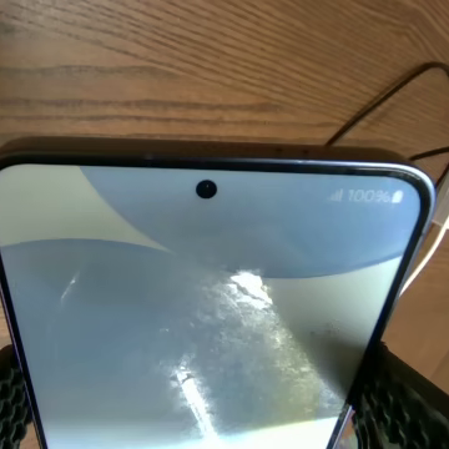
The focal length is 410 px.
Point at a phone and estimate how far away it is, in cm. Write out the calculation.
Position in the image: (200, 260)
Edge pixels: (1, 293), (397, 293)
Apparent size = 397 - 1 = 396 px
Physical size ≈ 7.3 cm
Depth = focal length × physical size / apparent size = 410 × 7.3 / 396 = 7.6 cm
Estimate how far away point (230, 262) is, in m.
0.070
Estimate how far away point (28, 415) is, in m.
0.096
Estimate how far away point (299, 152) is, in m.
0.064
